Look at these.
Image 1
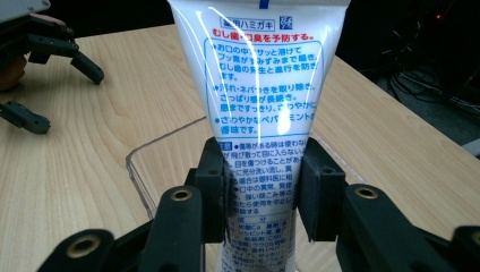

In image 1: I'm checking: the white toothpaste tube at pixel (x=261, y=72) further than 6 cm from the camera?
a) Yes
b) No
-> a
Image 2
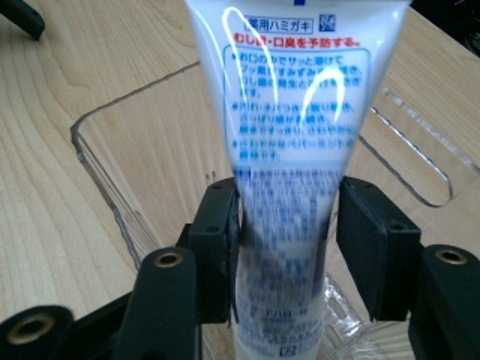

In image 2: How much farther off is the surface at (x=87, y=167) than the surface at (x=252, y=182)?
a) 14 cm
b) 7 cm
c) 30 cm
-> a
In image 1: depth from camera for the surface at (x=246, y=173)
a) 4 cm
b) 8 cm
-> b
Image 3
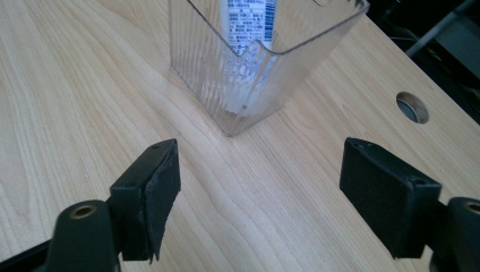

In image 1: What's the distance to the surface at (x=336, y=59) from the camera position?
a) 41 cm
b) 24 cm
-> a
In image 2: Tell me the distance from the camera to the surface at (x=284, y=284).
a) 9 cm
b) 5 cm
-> a
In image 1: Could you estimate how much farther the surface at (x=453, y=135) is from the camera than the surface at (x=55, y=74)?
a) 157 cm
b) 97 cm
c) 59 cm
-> b
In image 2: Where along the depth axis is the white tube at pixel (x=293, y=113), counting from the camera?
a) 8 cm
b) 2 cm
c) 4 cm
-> a
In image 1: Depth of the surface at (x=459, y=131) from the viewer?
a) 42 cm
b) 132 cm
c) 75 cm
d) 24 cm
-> b
